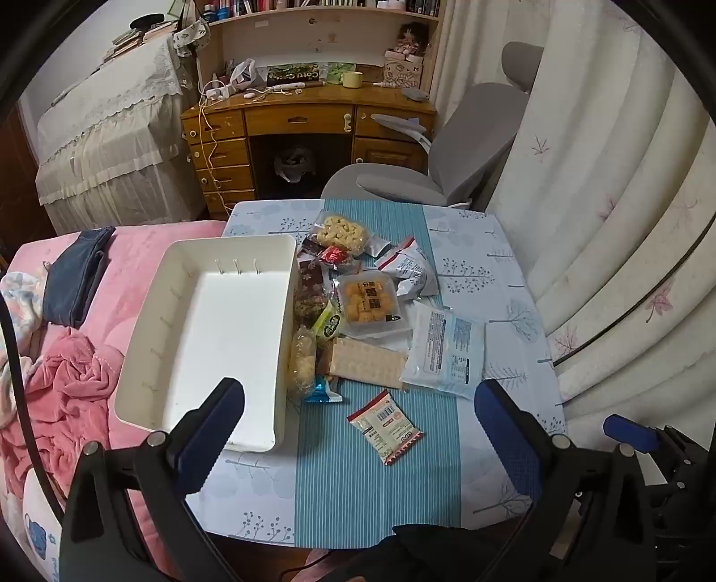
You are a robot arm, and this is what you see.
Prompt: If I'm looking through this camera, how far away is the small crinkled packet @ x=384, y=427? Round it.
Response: roughly 35 cm

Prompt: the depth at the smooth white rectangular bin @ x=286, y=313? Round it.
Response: roughly 35 cm

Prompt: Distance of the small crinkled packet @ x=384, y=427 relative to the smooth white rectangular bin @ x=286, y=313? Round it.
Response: roughly 20 cm

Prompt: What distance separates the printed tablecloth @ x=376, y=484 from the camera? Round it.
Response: roughly 31 cm

